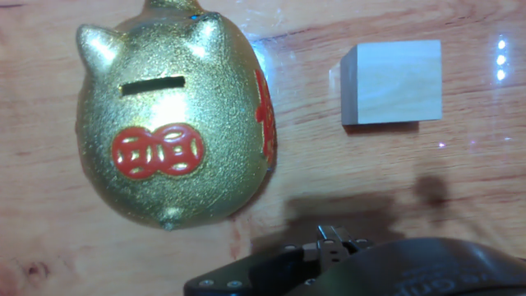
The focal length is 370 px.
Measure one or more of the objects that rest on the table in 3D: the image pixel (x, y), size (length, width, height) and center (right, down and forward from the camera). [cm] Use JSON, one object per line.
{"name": "wooden cube block", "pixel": [390, 81], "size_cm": [6.4, 5.7, 6.0], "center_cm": [9.6, -4.8, 29.7]}

